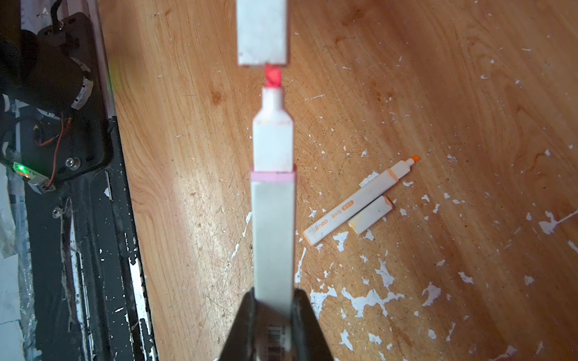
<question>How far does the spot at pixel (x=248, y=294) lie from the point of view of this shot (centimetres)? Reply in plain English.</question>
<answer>From the viewpoint of this photo, the spot at pixel (x=248, y=294) is 9.0 cm away.</answer>
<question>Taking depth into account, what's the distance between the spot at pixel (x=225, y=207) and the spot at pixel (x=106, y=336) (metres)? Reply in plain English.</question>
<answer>The straight-line distance between the spot at pixel (x=225, y=207) and the spot at pixel (x=106, y=336) is 0.159 m.</answer>
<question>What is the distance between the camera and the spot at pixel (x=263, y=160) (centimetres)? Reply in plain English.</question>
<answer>Seen from the camera, the spot at pixel (x=263, y=160) lies at a depth of 7.3 cm.</answer>
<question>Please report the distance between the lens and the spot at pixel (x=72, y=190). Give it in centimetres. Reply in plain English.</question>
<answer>The spot at pixel (x=72, y=190) has a depth from the camera of 26.5 cm.</answer>
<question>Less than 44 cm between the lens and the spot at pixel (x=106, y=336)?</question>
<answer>Yes.</answer>
